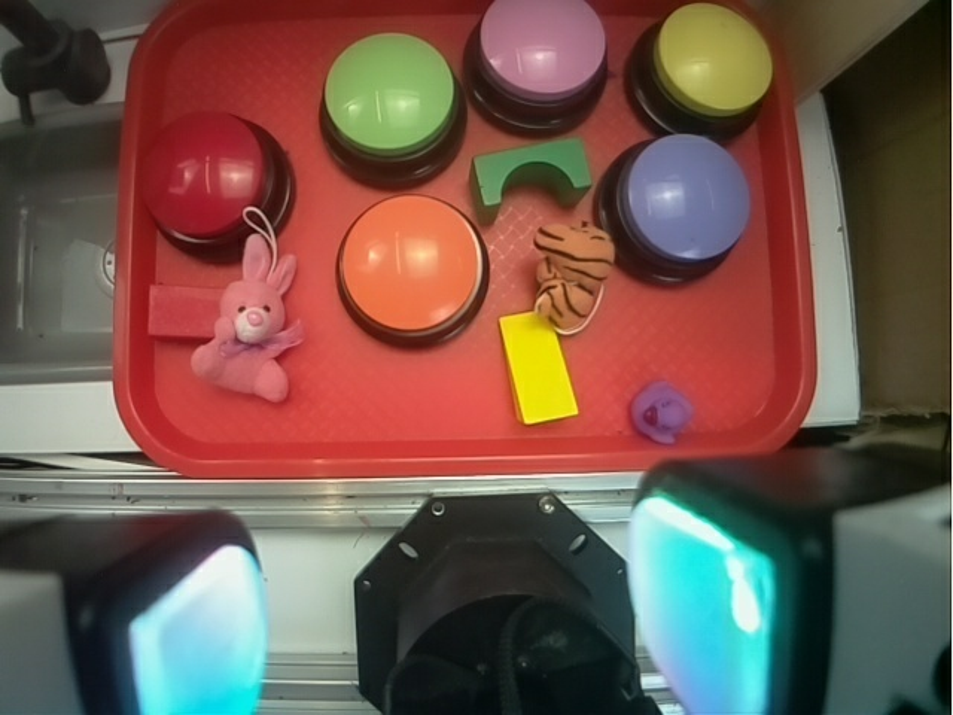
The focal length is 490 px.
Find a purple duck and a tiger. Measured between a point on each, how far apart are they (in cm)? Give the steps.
Purple duck: pixel (663, 410), depth ≈ 27.7 cm
Tiger: pixel (574, 271), depth ≈ 26.1 cm
Gap across the image ≈ 9.4 cm
Depth gap = 27.7 - 26.1 = 1.6 cm
Straight-line distance = √(gap across the image² + depth gap²) = √(9.4² + 1.6²) = 9.5 cm
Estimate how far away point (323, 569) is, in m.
0.283
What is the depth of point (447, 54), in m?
0.296
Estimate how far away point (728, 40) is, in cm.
26.1
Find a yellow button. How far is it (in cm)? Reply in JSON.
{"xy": [714, 61], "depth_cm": 26.1}
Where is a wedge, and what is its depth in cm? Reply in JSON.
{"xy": [536, 368], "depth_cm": 27.8}
